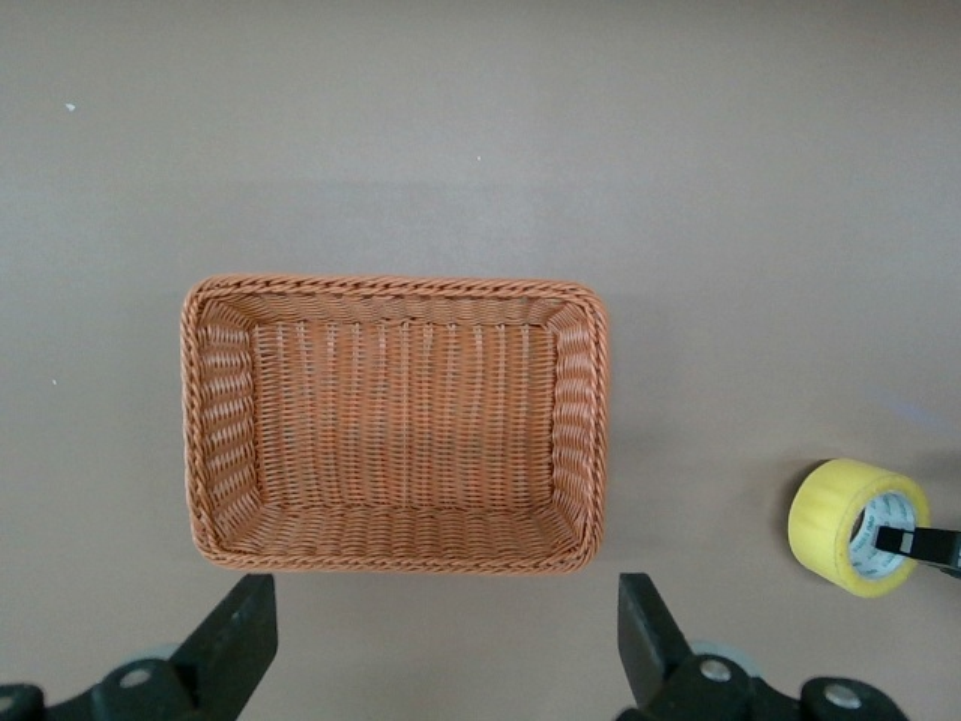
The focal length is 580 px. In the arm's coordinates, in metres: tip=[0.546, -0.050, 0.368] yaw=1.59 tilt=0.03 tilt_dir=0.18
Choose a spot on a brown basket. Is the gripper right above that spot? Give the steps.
Brown basket: at (382, 424)
Going straight down, the gripper lands at: (472, 386)
Error right in the image: about -0.082 m
Error up in the image: about -0.032 m
Image right, in the arm's axes = (cos(yaw), sin(yaw)) = (cos(1.59), sin(1.59)) = (-0.019, 1.000)
Image up, in the arm's axes = (-sin(yaw), cos(yaw)) = (-1.000, -0.019)
Move = error right * image right + error up * image up = -0.082 * (-0.019, 1.000) + (-0.032) * (-1.000, -0.019) = (0.034, -0.081) m
Target = tip + move = (0.546, -0.050) + (0.034, -0.081) = (0.580, -0.131) m
Distance to move = sqrt(0.034^2 + (-0.081)^2) = 0.088 m
Lined up (within 0.02 m)? 0.088 >= 0.02, so no
